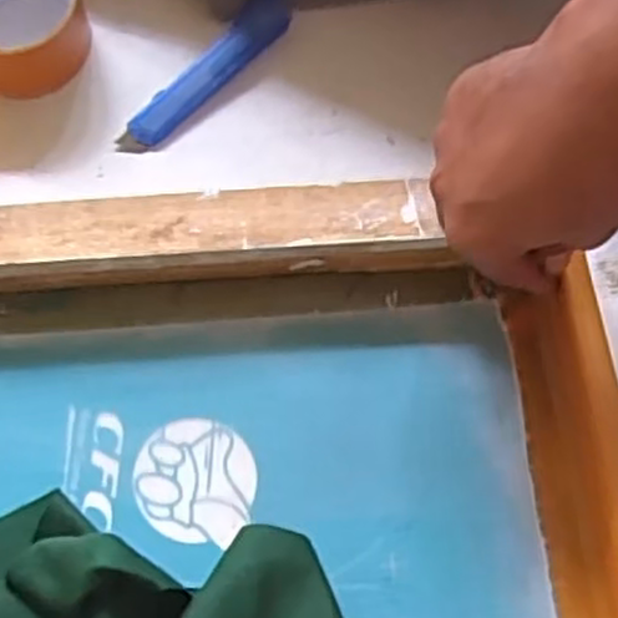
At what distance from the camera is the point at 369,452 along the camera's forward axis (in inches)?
18.54

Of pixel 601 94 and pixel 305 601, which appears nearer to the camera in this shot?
pixel 601 94

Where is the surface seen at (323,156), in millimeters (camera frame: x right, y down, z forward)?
(8, -92, 542)

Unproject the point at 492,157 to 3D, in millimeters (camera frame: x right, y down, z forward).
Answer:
(77, -64, 389)

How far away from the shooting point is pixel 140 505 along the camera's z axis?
453 millimetres

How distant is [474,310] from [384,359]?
0.191 ft

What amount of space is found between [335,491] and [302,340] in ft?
0.269

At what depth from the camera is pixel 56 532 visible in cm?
43.7

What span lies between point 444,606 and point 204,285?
0.205 metres

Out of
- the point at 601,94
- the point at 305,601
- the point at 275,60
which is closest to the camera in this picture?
the point at 601,94

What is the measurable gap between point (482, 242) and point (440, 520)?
14.6 centimetres

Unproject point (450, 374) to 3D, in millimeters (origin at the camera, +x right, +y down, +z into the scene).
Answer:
(73, 34, 487)

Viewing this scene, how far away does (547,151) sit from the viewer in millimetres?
378

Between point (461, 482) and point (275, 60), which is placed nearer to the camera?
point (461, 482)

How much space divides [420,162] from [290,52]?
0.344ft

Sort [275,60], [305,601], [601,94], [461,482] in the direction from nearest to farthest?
[601,94], [305,601], [461,482], [275,60]

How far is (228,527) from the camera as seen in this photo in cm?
45.3

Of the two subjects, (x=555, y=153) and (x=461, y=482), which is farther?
(x=461, y=482)

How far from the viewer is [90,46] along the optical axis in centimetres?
53.6

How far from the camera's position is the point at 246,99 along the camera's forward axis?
537 millimetres

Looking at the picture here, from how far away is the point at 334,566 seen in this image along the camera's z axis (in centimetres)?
45.0

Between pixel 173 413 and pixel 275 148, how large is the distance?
0.570 feet

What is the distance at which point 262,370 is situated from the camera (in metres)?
0.481
